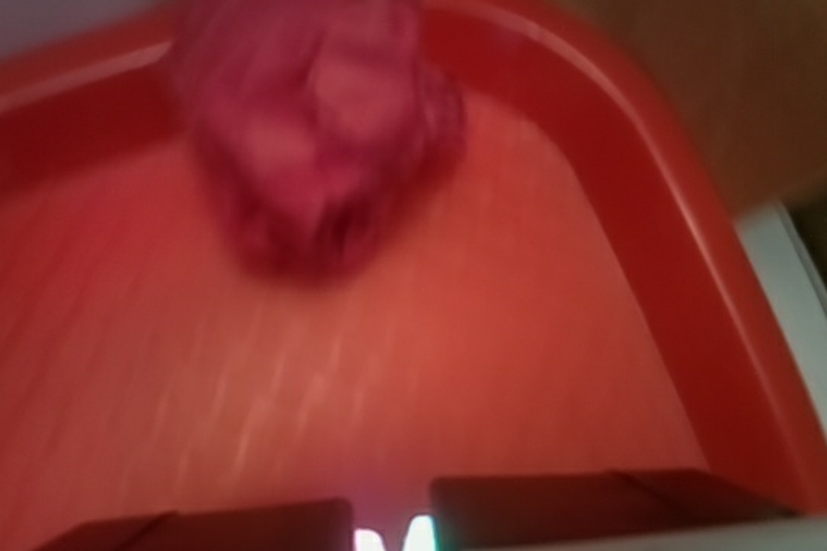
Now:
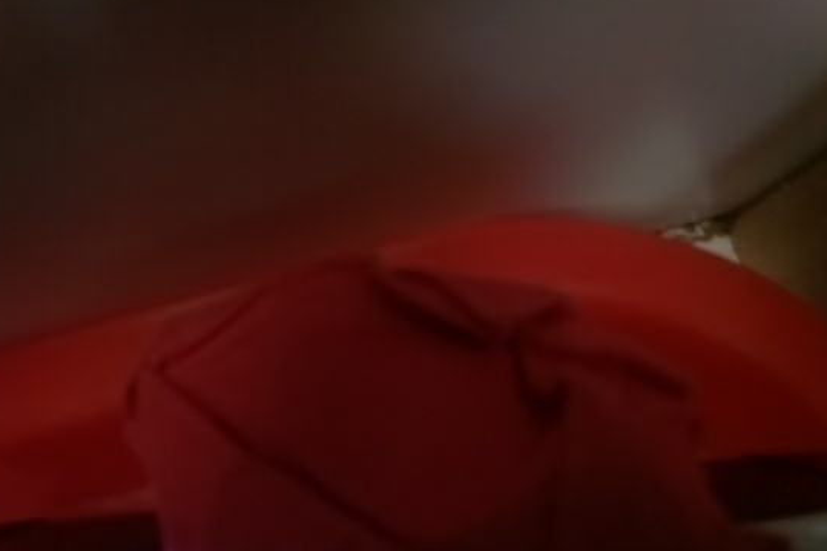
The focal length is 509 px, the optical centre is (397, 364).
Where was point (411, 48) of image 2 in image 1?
out of view
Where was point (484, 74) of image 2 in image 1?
out of view
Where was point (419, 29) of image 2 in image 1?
out of view
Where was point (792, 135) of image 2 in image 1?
out of view
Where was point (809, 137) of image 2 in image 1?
out of view
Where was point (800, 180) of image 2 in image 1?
out of view
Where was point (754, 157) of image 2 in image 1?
out of view
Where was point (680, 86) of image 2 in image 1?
out of view
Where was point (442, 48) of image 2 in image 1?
out of view
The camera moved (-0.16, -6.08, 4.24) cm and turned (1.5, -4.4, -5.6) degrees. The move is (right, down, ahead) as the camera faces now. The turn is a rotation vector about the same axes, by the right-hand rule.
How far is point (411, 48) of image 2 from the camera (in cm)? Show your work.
Match in image 1: out of view, so can't triangulate
Depth: about 3.2 cm
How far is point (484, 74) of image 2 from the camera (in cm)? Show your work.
Match in image 1: out of view, so can't triangulate
Depth: about 3.6 cm
